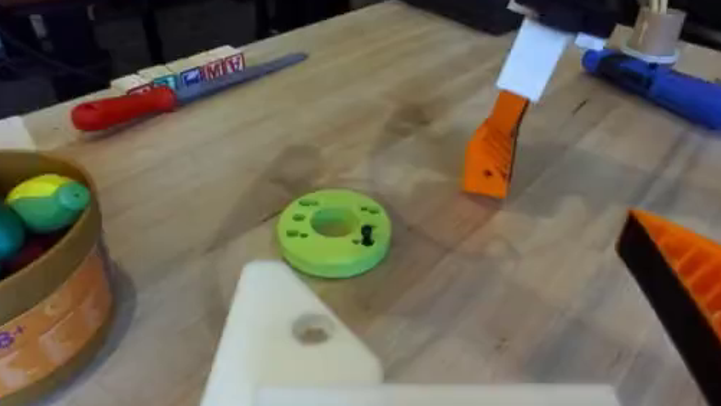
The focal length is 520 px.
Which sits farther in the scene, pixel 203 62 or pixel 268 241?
pixel 203 62

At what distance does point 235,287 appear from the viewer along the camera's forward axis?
0.383 metres

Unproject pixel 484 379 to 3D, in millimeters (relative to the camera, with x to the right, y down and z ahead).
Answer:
(78, 110, 327)

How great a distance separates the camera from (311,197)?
0.436 meters

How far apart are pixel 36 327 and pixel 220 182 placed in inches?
8.95

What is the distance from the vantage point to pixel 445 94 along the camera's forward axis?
64.0cm

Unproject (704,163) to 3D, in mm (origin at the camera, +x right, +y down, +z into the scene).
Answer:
(360, -41, 535)

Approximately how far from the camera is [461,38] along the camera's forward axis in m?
0.793

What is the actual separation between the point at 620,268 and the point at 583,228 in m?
0.051

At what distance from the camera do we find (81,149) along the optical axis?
520 mm

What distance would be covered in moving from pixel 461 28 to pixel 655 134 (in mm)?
363

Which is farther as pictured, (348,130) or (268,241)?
(348,130)

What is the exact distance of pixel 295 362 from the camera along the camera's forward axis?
0.104m

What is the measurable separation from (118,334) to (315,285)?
0.434 feet

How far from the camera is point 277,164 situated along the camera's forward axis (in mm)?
508

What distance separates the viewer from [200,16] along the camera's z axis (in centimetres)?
333.6

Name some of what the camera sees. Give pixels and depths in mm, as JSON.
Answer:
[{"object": "lime-green disc", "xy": [334, 233], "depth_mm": 425}, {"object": "blue screwdriver", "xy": [665, 85], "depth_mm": 611}, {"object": "tan bucket", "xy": [23, 337], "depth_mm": 271}, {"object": "red-handled screwdriver", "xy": [170, 92], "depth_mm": 574}, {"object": "holder", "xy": [284, 352], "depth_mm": 106}]

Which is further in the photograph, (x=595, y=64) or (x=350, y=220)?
(x=595, y=64)
